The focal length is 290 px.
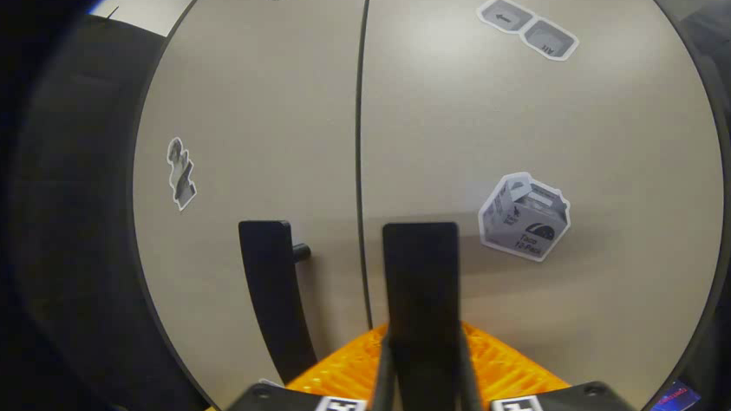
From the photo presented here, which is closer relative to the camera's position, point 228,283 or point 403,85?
point 403,85

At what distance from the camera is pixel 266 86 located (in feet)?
0.534

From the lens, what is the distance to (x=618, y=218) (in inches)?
4.06

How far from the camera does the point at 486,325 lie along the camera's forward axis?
0.416ft

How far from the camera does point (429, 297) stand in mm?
102

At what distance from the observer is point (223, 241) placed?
0.570 feet

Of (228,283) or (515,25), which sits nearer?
(515,25)

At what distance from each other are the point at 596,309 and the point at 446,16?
0.718ft

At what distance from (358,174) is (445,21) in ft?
0.387

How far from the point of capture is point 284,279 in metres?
0.121

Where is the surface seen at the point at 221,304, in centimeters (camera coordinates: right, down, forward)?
(-11.3, 8.2, 18.0)

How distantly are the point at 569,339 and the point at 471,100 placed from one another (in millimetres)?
164

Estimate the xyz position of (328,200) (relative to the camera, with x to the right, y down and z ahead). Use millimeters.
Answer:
(-20, -3, 151)

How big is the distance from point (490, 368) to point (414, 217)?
8.6cm

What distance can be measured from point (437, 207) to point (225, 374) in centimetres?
26.0

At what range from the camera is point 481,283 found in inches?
5.02

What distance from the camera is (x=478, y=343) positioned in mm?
104

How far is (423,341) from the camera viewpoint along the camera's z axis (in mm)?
103

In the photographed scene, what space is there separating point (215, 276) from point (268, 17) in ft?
0.738

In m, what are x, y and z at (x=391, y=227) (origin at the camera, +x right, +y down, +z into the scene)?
(0.009, 0.009, 0.102)
